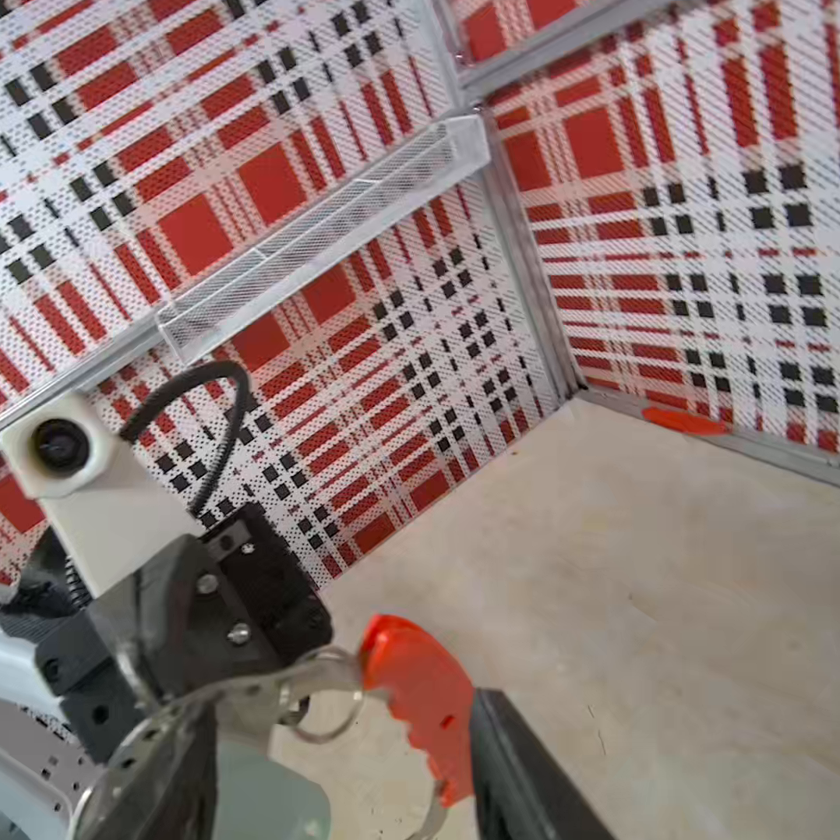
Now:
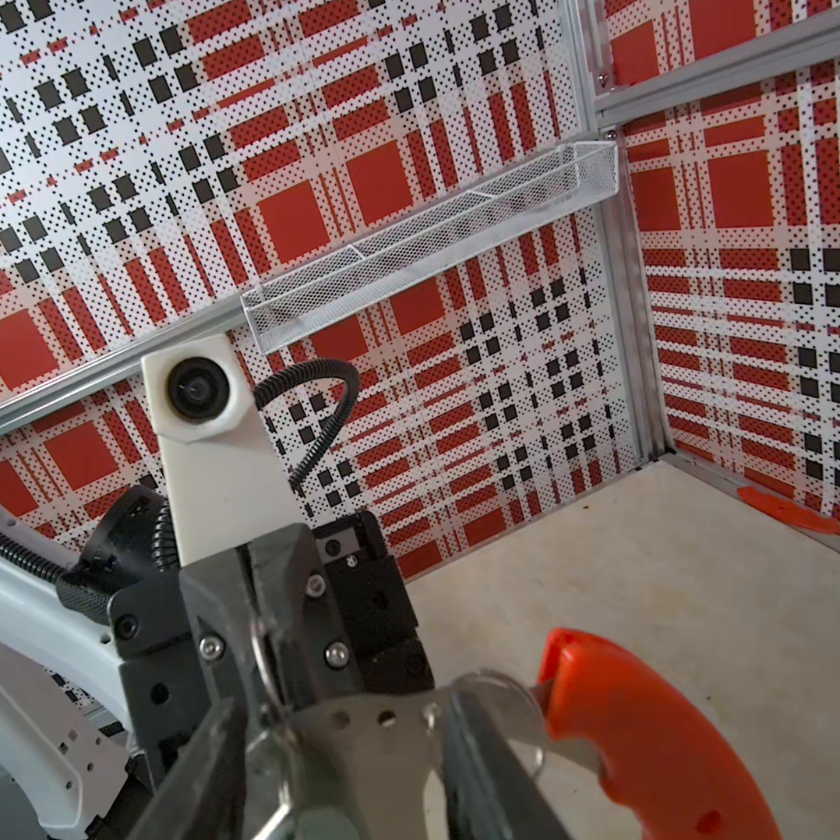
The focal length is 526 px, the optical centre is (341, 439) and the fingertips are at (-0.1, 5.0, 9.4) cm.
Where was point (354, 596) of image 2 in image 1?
[257, 576]
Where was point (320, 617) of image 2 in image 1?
[219, 607]
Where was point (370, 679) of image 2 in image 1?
[277, 642]
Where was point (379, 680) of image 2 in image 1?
[285, 640]
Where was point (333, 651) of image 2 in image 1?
[235, 631]
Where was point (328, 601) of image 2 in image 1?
[223, 592]
